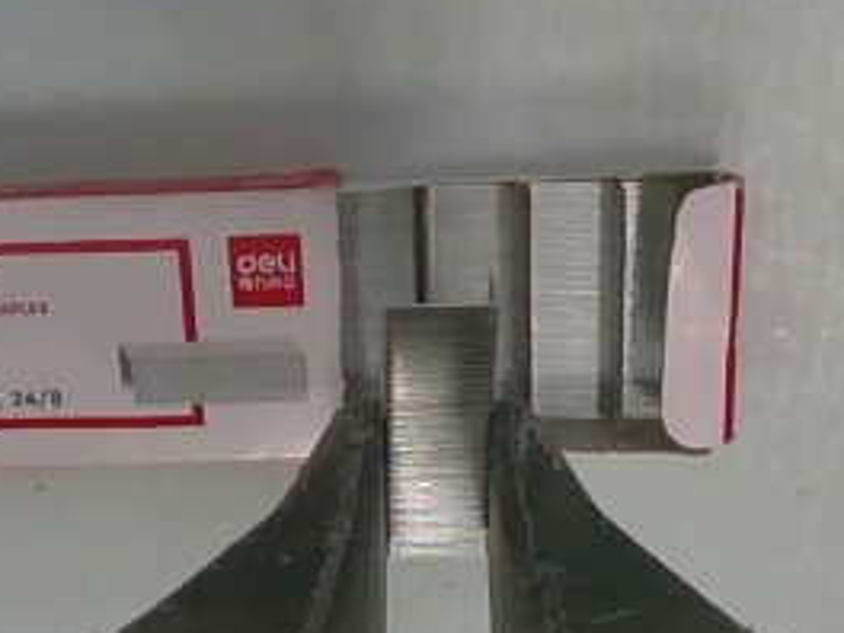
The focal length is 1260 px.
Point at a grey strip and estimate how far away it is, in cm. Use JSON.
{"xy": [439, 436], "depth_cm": 16.5}
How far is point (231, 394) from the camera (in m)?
0.171
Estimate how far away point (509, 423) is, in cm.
13.7
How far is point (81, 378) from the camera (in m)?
0.171
